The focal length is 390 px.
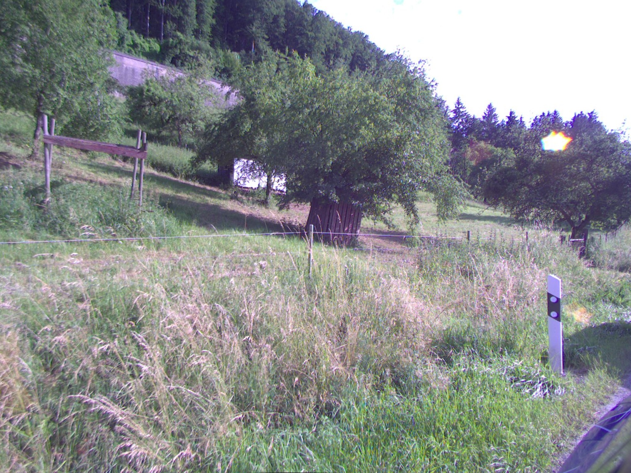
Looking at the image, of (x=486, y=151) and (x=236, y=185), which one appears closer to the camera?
(x=236, y=185)

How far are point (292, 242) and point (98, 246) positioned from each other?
4867mm

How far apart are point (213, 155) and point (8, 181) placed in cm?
1104

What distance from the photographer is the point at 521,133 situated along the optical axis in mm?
21822

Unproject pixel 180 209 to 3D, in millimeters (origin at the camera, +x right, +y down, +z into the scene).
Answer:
(-3744, -706, 10591)

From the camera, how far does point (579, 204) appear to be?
2000cm

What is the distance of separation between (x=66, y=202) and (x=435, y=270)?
688 cm

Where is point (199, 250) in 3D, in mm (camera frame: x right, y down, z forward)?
(-2252, 270, 7469)

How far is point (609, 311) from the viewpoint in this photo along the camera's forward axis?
719 centimetres

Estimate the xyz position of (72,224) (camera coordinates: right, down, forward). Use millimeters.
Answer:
(-4335, -203, 6750)

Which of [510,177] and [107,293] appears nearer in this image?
[107,293]

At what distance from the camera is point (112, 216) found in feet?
24.5

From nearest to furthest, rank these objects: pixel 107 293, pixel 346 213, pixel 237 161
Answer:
1. pixel 107 293
2. pixel 346 213
3. pixel 237 161

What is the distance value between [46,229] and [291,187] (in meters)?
7.92

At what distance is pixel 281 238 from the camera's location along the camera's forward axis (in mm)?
10968

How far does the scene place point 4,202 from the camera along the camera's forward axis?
638cm

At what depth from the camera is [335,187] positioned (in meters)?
11.9

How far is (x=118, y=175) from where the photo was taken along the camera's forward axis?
1544 centimetres

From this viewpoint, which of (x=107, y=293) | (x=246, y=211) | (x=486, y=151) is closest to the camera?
(x=107, y=293)

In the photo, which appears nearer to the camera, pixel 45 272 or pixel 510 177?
pixel 45 272

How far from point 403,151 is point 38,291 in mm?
9707

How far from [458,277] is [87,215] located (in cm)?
738

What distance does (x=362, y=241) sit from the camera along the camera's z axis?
15502mm
